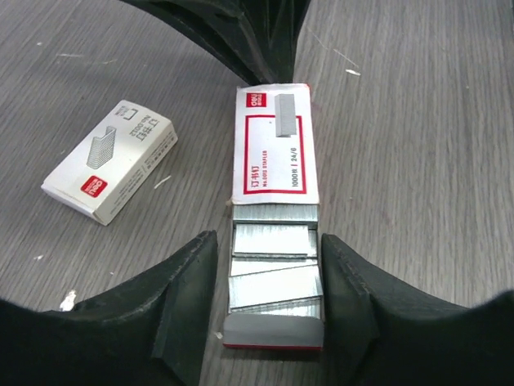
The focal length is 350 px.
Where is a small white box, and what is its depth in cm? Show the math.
Position in the image: (102, 172)
Edges: (72, 207), (153, 112)
Apparent size = sqrt((153 - 72)^2 + (207 - 112)^2) = 125 px
True size ≈ 5.6 cm
Distance = focal length * true size / apparent size = 350 * 5.6 / 125 = 15.7 cm
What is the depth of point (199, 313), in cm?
11.7
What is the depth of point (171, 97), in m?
0.196
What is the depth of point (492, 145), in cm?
18.0
